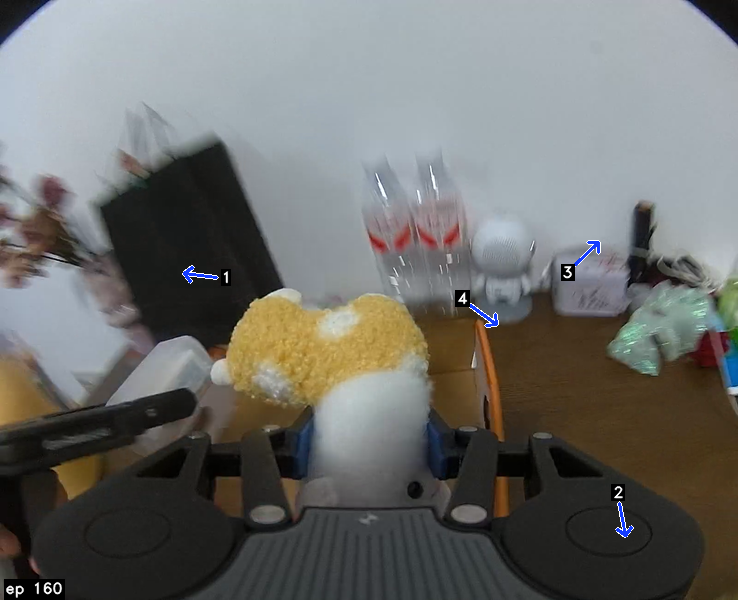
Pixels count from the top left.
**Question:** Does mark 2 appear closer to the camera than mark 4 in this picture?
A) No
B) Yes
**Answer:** B

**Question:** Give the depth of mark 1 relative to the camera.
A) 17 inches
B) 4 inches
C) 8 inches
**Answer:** A

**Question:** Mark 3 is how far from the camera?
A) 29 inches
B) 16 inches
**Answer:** B

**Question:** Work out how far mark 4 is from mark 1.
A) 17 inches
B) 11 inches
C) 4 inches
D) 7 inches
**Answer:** A

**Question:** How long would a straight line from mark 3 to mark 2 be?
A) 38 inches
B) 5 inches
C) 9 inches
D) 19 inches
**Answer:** D

